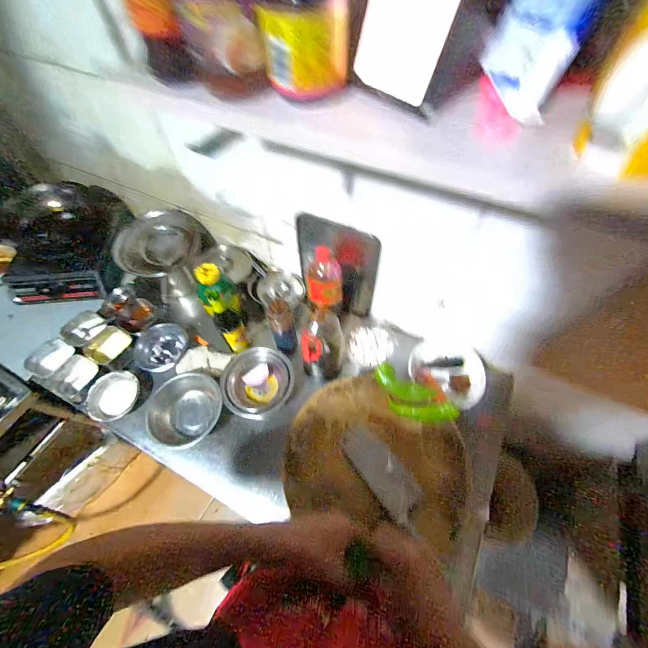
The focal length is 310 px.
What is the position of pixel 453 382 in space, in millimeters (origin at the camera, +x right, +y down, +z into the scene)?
(345, 156, 829)

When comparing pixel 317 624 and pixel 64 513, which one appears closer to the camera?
pixel 317 624

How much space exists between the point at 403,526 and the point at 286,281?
0.669m

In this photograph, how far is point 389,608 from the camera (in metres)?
0.535

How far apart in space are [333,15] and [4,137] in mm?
1328

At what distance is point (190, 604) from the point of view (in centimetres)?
56.8

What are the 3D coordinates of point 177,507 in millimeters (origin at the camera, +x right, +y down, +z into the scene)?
(-766, 962, 1631)

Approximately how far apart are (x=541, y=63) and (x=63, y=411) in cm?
150.7

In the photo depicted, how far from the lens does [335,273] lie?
78.6 centimetres

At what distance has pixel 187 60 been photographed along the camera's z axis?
28.5 cm

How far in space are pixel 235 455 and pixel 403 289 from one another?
647 mm

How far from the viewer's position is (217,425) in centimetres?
82.4

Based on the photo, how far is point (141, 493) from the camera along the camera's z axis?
5.442ft

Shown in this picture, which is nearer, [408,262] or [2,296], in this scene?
[408,262]

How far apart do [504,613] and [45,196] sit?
2.219 m

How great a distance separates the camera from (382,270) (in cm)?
91.7

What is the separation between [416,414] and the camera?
0.698 m

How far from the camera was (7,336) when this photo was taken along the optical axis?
1210mm

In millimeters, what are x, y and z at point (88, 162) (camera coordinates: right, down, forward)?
(-777, -535, 1027)

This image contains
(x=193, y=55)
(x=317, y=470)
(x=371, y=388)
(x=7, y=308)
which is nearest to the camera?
(x=193, y=55)

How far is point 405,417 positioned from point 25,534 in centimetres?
182.3

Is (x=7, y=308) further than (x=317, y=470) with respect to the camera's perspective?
Yes

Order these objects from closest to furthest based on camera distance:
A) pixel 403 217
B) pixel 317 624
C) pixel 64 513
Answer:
pixel 317 624 → pixel 403 217 → pixel 64 513
